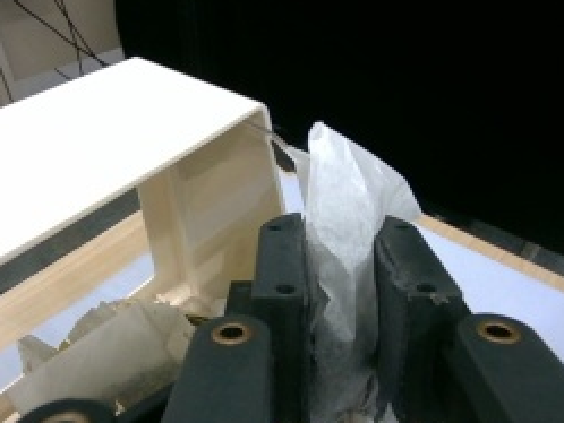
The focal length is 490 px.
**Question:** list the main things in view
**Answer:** black gripper fingers, white crinkled wrapper, cream bin, table, dark backdrop

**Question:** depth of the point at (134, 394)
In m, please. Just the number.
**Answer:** 0.163

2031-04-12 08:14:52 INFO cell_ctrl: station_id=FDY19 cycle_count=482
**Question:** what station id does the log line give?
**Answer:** FDY19

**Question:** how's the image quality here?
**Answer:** a bit soft and low-res

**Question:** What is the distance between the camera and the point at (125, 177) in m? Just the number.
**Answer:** 0.135

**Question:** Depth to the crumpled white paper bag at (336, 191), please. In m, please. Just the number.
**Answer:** 0.101

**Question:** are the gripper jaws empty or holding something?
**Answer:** holding a white crinkled wrapper

